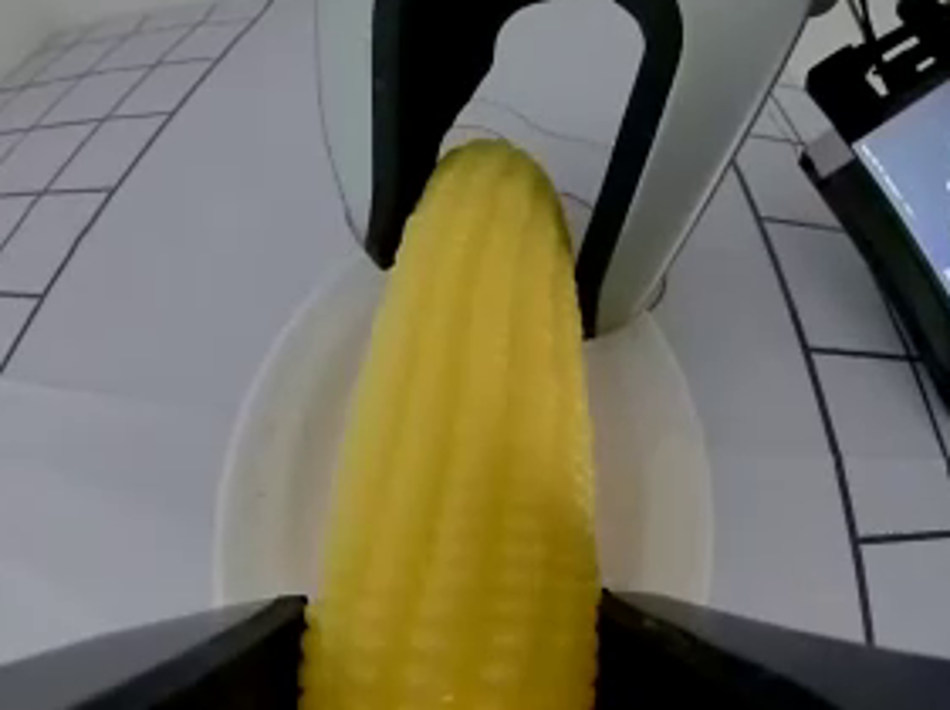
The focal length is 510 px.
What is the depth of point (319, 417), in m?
0.14
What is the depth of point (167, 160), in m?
0.23
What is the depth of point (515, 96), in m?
0.25
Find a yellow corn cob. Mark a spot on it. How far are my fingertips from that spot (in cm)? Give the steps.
Where the fingertips would meet: pixel (467, 590), depth ≈ 11.0 cm
Yellow corn cob: pixel (451, 630), depth ≈ 6.8 cm
Ahead = object depth − fingertip depth = 6.8 − 11.0 = -4.2 cm
Right of the fingertips ≈ -0.5 cm
Down from the fingertips ≈ -1.4 cm
Distance = √(ahead² + right² + down²) = √((-4.2)² + (-0.5)² + (-1.4)²) = 4.5 cm
